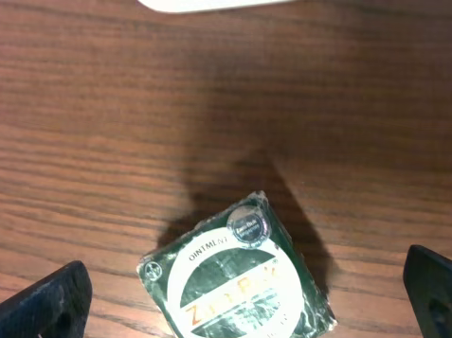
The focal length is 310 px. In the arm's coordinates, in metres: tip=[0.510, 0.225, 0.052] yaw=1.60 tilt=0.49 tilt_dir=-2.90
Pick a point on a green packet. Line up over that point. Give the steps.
Green packet: at (227, 279)
Going straight down, the gripper lands at: (245, 262)
Gap right in the picture ≈ -0.006 m
Gap up in the picture ≈ -0.007 m
Picture right, in the arm's axes = (cos(yaw), sin(yaw)) = (cos(1.60), sin(1.60)) = (-0.029, 1.000)
Picture up, in the arm's axes = (-sin(yaw), cos(yaw)) = (-1.000, -0.029)
Move = gap right * picture right + gap up * picture up = -0.006 * (-0.029, 1.000) + (-0.007) * (-1.000, -0.029) = (0.007, -0.006) m
New position = tip + move = (0.510, 0.225) + (0.007, -0.006) = (0.517, 0.219) m
Length of the move = sqrt(0.007^2 + (-0.006)^2) = 0.009 m
Lined up already (within 0.02 m)? 0.009 < 0.02, so yes
